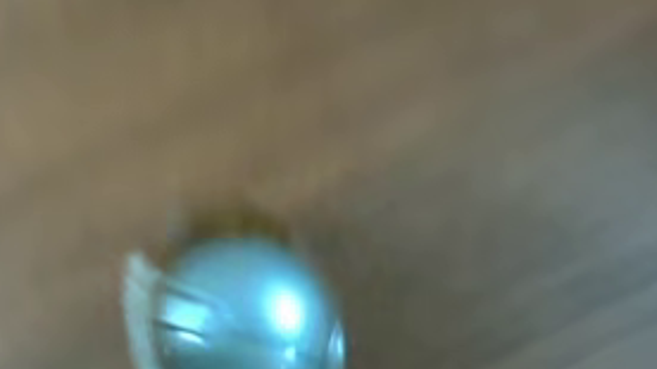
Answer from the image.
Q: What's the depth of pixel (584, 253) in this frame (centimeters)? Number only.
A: 32.2
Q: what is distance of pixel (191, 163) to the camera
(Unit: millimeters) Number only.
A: 309
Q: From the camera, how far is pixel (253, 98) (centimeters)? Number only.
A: 31.8
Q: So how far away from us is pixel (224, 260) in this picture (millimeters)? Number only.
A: 141
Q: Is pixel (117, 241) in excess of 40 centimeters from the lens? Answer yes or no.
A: no
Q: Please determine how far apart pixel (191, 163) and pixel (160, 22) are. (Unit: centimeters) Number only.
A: 6.3
